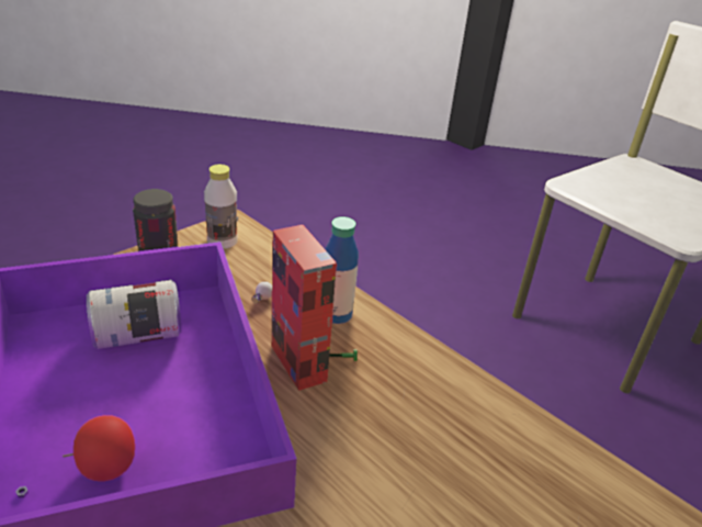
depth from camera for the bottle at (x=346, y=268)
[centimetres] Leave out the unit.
84.6
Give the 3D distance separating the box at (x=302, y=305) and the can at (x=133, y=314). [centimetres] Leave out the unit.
22.8
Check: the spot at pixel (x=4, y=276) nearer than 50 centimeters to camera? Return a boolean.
false
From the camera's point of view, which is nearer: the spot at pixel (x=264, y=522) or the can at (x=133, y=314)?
spot at pixel (x=264, y=522)
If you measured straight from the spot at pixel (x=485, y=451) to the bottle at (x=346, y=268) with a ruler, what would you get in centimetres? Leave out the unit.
28.6
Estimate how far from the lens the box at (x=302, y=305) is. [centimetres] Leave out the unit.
70.9
